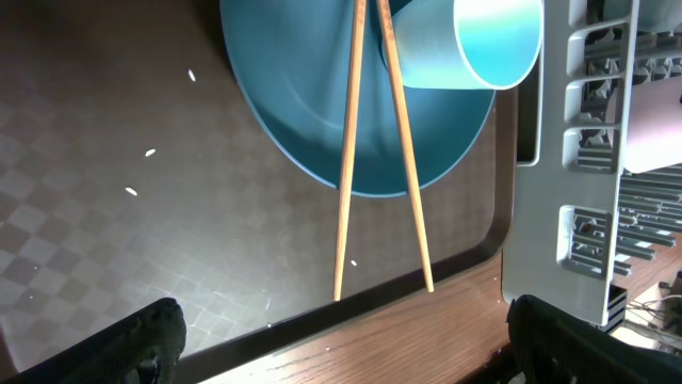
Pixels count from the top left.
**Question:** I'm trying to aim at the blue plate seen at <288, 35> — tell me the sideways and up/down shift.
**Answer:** 4 cm left / 7 cm up

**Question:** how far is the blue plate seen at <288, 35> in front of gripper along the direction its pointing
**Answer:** 17 cm

